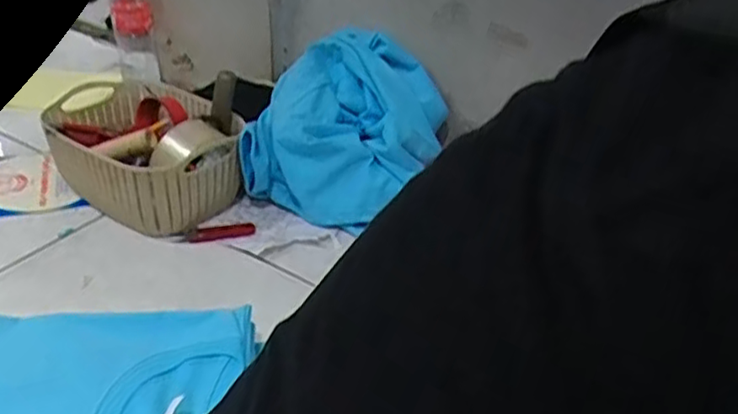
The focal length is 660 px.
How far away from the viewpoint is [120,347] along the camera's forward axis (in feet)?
1.92

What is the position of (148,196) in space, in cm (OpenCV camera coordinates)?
(-25.6, -1.2, 77.1)

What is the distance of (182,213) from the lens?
80.5 centimetres

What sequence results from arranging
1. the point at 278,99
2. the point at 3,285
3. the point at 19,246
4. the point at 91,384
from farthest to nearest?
the point at 278,99, the point at 19,246, the point at 3,285, the point at 91,384

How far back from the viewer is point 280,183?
0.85m

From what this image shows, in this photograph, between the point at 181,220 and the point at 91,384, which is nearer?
the point at 91,384

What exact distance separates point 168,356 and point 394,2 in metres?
0.55

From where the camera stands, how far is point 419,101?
2.880 feet

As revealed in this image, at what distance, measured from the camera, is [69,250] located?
771 mm

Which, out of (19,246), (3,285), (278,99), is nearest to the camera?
(3,285)

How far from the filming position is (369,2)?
0.93 meters

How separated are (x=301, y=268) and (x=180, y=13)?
1.648ft

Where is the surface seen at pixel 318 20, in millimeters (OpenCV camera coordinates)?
(-74, -277, 986)

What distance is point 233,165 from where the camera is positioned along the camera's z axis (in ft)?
2.75

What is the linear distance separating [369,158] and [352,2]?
253 mm

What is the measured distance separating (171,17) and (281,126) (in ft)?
1.18

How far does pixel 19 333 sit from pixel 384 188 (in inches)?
17.01

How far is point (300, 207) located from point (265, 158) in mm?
76

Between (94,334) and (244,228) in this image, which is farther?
(244,228)

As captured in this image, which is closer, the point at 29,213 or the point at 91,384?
the point at 91,384

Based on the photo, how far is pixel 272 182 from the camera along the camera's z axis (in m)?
0.86

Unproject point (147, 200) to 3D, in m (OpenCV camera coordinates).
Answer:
(-0.258, -0.007, 0.776)

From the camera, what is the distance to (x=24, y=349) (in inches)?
22.77
